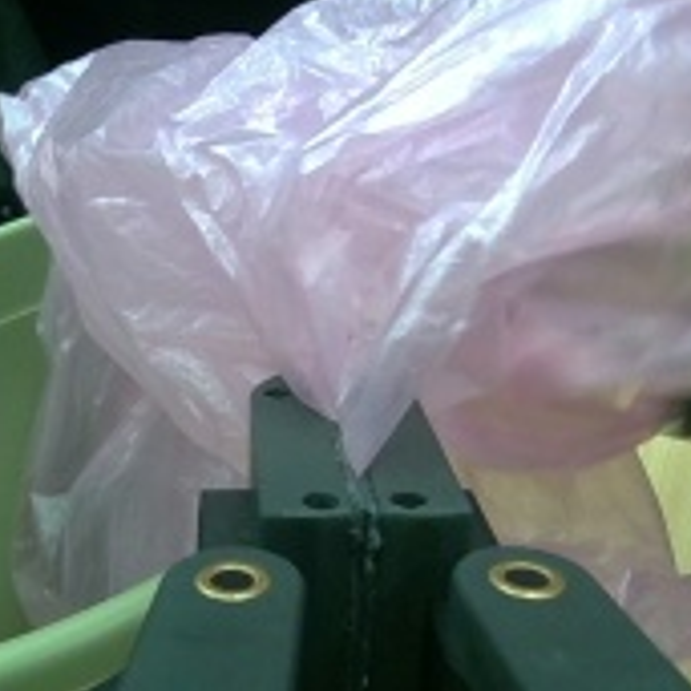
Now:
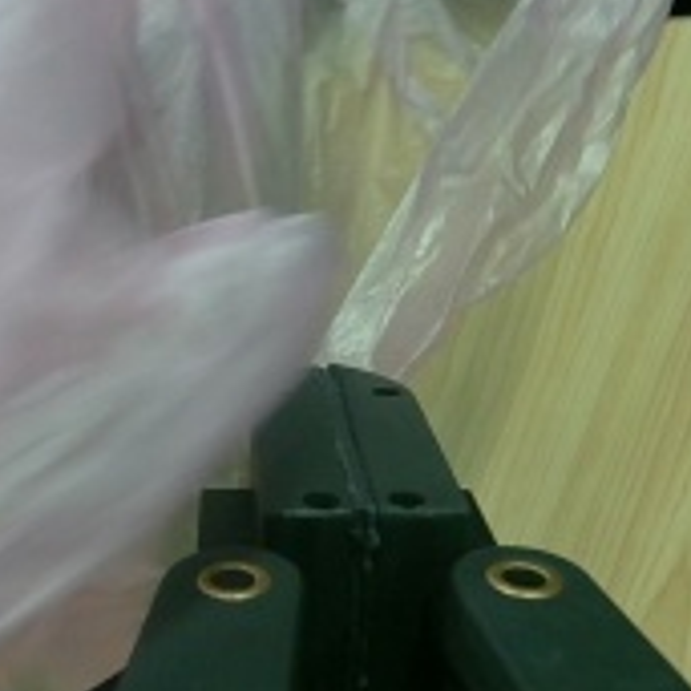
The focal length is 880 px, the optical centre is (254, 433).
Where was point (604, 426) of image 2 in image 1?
hidden
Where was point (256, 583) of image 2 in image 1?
on the gripper
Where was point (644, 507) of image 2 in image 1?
out of view
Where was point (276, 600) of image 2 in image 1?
on the gripper
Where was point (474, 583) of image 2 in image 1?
on the gripper
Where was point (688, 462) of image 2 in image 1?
out of view
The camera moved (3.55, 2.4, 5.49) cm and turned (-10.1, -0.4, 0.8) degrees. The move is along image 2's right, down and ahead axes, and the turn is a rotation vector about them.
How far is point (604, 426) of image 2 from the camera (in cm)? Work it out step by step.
Same point in image 1: hidden, so can't triangulate
Depth by eye ≈ 29.2 cm
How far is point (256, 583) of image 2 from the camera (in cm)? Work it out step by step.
Same point in image 1: it moves with the camera, so can't triangulate
Depth by eye ≈ 7.7 cm
